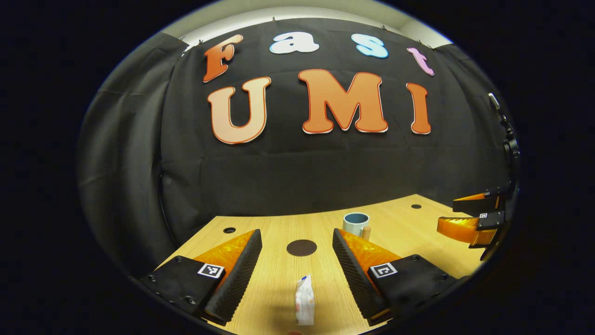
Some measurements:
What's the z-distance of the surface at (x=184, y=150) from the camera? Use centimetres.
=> 53.9 cm
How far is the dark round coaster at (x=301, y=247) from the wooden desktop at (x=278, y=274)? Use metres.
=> 0.124 m
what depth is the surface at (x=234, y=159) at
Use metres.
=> 0.557 m
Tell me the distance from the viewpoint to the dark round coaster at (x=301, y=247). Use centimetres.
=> 36.6 cm
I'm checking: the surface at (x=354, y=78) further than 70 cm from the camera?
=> no
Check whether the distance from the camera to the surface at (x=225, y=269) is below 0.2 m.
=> yes
